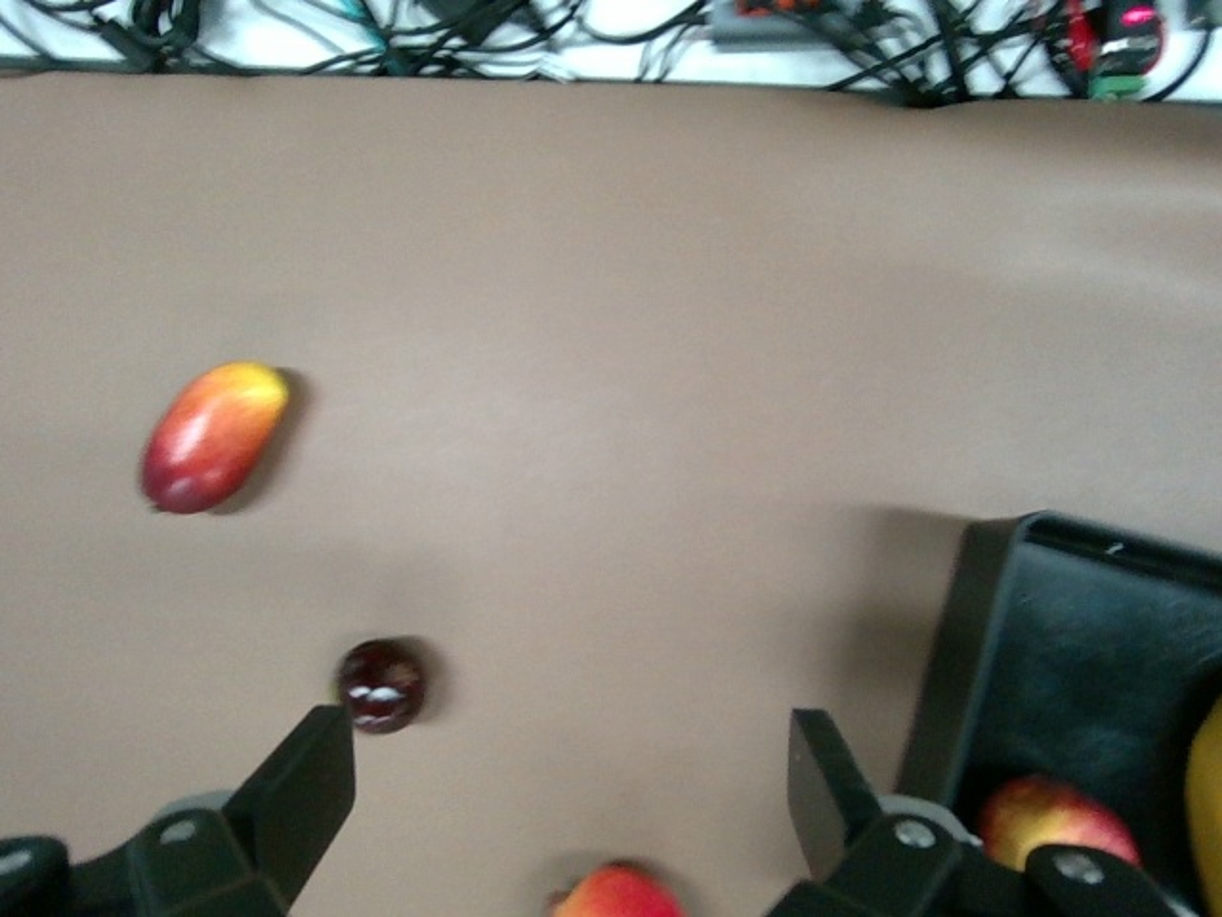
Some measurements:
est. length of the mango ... 4.7 inches
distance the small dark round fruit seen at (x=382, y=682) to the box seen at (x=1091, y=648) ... 17.3 inches
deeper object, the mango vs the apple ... The mango
